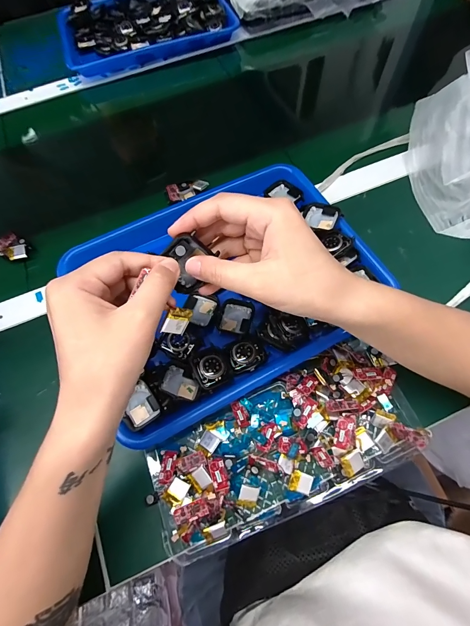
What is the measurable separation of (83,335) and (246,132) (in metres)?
2.148

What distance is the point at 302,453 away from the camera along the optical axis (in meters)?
0.302

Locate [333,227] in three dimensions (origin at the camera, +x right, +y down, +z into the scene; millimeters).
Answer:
(114, -100, 364)

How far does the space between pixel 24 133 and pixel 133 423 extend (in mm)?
1071

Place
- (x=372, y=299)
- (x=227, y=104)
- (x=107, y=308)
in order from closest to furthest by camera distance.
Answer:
(x=107, y=308)
(x=372, y=299)
(x=227, y=104)

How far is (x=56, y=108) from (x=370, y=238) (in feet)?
3.450

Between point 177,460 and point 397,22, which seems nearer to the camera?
point 177,460

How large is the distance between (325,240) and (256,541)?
1.176 feet

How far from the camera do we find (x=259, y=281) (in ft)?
0.655

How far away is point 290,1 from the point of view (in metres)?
0.589

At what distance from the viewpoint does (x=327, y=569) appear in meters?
0.306

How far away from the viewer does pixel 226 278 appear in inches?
8.06

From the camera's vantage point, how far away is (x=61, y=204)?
1118mm

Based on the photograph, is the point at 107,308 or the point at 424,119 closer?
the point at 107,308

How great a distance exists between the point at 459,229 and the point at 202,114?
1922 mm

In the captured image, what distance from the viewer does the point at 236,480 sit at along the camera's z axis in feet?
0.983

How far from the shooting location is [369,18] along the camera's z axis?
647 millimetres

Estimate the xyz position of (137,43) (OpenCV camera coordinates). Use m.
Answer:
(-0.181, -0.501, 0.579)

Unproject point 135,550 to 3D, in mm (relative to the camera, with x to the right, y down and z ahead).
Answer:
(-92, 219, 287)

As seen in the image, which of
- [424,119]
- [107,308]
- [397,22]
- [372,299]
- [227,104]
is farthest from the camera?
[227,104]

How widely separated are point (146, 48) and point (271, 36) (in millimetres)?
254

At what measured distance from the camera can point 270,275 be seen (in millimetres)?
198

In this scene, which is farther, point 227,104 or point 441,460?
point 227,104
